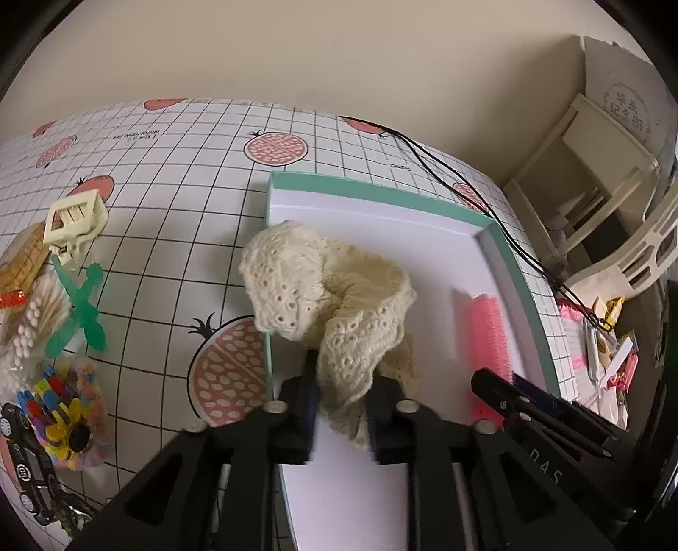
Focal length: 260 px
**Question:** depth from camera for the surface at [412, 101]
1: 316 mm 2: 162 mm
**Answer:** 1

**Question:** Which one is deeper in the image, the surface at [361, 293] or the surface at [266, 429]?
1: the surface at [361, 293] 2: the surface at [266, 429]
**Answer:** 1

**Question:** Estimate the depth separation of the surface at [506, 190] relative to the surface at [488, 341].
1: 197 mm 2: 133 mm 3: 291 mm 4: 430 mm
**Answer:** 3

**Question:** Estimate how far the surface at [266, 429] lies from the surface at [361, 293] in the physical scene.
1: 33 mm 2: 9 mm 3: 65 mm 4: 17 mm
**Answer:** 3

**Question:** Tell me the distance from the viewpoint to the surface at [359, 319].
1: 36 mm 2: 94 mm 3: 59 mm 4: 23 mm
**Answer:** 2

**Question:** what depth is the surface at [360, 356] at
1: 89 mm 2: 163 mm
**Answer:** 1

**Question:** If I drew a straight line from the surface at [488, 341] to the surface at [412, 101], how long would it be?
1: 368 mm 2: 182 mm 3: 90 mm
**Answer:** 1

